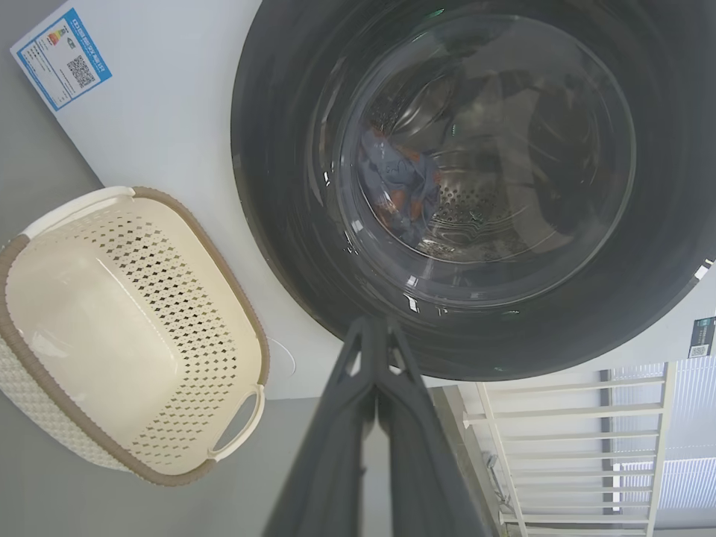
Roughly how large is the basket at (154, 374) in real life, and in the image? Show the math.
Physical size: about 29.0 cm
Edges: (32, 225), (222, 457)
Apparent size = sqrt((222 - 32)^2 + (457 - 225)^2) = 300 px
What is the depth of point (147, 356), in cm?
48.3
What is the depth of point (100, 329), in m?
0.43
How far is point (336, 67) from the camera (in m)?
0.31
